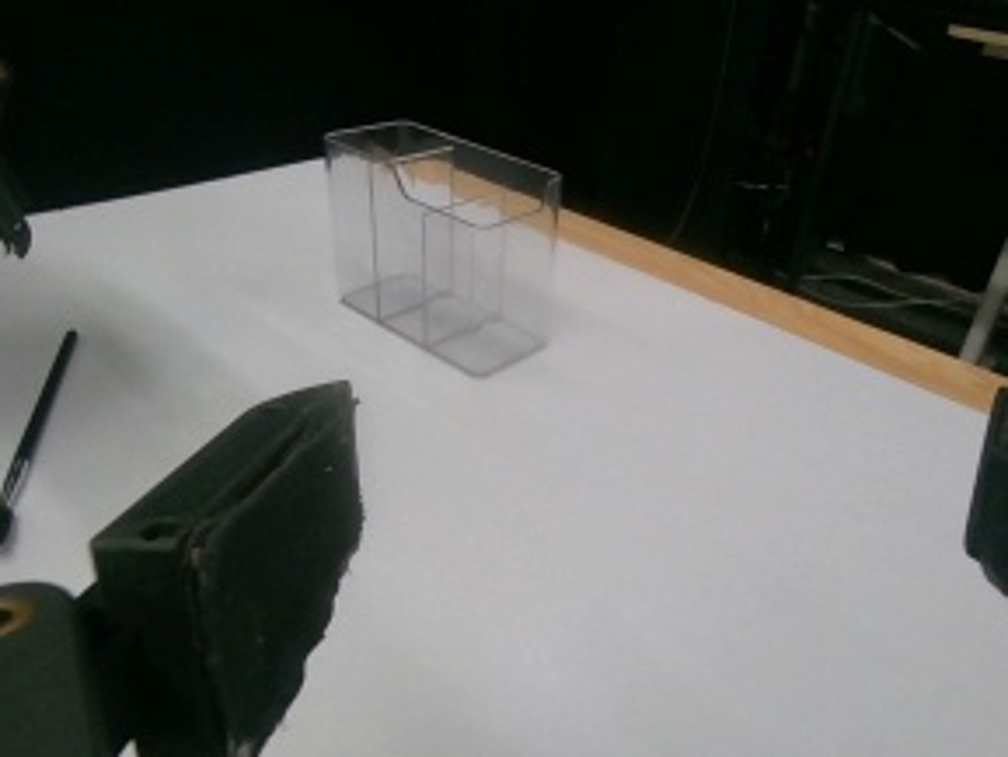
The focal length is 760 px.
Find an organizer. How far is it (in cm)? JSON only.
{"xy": [437, 172], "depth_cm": 43.5}
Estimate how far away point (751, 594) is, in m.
0.298
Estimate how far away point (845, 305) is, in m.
1.884
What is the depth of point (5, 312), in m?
0.418
